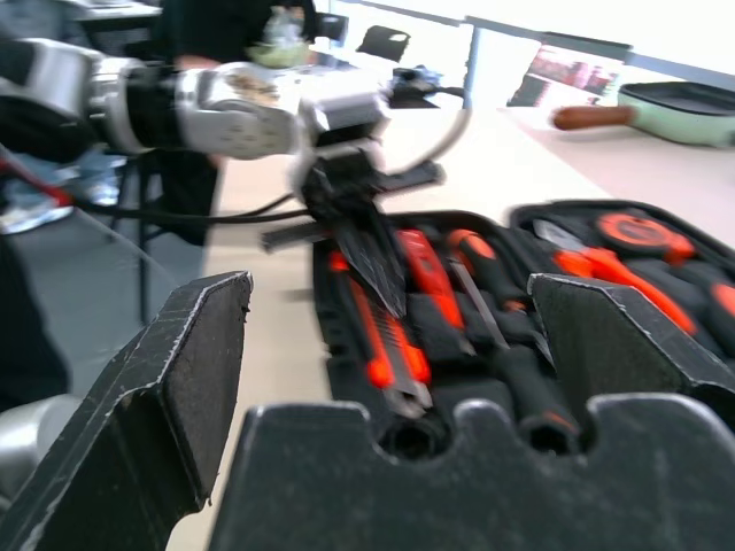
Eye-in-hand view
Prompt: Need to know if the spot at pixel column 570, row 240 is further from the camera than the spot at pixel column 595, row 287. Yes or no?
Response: Yes

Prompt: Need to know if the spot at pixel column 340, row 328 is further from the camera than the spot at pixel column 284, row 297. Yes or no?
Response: No

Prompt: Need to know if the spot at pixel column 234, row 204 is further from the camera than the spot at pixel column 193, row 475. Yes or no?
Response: Yes

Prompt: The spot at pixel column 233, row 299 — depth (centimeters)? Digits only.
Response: 9.1

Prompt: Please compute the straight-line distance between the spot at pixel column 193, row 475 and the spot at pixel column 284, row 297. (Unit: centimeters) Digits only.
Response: 23.0

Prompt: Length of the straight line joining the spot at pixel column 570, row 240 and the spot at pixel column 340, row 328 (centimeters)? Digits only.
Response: 19.4

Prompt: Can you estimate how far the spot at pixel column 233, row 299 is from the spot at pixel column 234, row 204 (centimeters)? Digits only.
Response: 33.4

